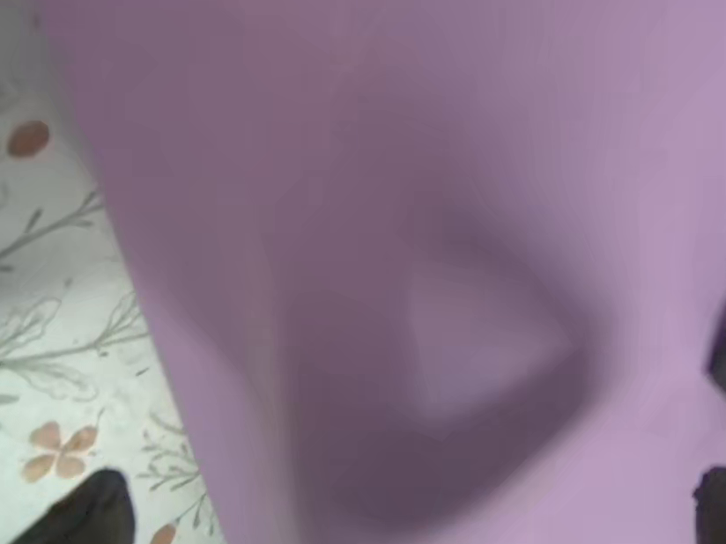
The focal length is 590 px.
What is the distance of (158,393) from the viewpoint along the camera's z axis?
0.500 feet

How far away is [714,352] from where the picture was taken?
130 mm

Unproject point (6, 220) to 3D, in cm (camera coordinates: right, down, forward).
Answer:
(-7.0, -1.1, 12.6)

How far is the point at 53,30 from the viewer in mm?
117

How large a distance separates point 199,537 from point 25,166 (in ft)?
0.32

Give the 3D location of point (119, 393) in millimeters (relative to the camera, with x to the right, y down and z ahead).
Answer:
(-54, 24, 148)

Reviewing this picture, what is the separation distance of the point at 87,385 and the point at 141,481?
0.03m

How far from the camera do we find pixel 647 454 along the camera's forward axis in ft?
0.45

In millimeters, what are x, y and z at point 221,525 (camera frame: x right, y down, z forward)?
(-35, 59, 169)

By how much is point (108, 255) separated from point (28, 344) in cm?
2.2

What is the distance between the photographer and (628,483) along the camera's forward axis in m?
0.14

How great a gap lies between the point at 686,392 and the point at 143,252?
0.12 meters

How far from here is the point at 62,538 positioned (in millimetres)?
85

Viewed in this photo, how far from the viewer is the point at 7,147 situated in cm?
12.1

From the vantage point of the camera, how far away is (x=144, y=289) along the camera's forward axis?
142mm

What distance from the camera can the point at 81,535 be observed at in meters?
0.09
